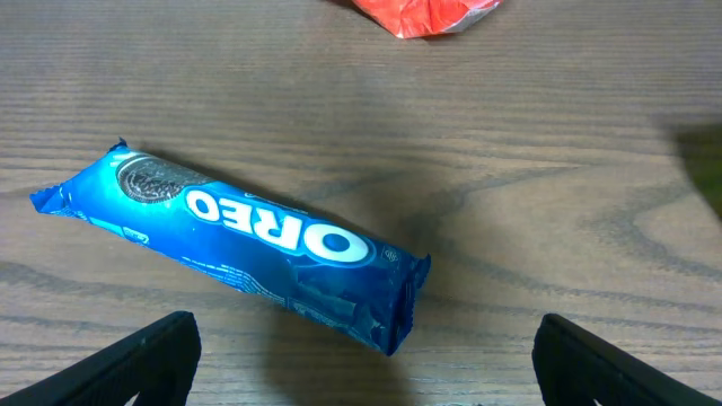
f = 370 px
Operator: The point at (606, 358) is less than 0.04 meters from camera, true? (Y/N)
Robot: N
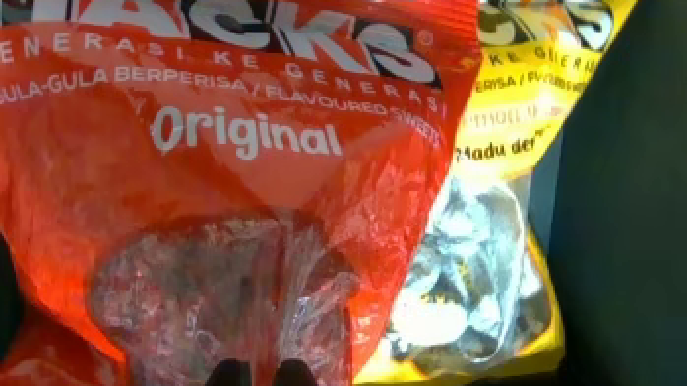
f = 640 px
Operator: The point at (284, 296) is less than 0.07 meters from camera, true? (Y/N)
Robot: N
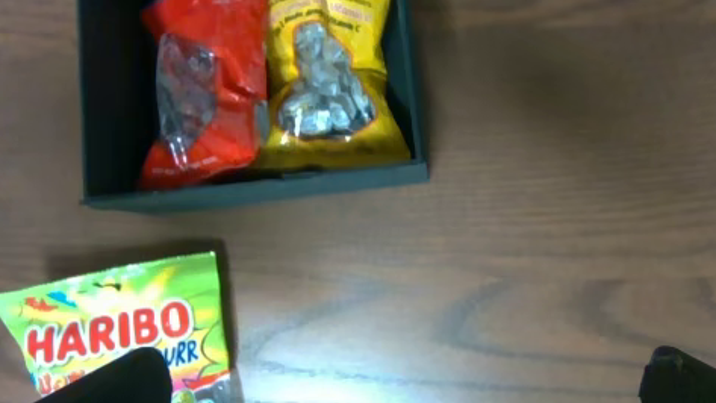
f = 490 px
Operator: The point at (5, 143) is less than 0.98 meters from camera, true? (Y/N)
Robot: Y
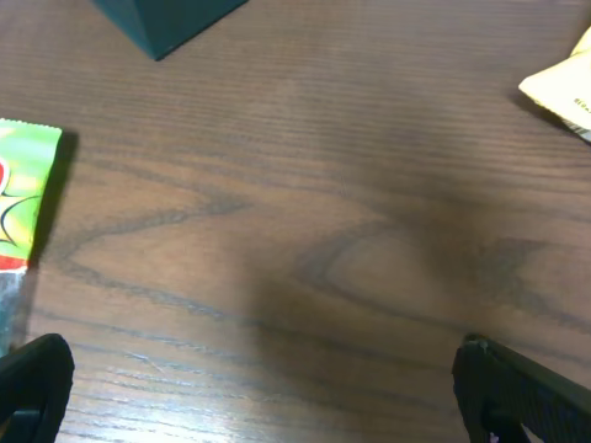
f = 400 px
Operator: The point at (257, 140) is less than 0.56 meters from camera, true? (Y/N)
Robot: Y
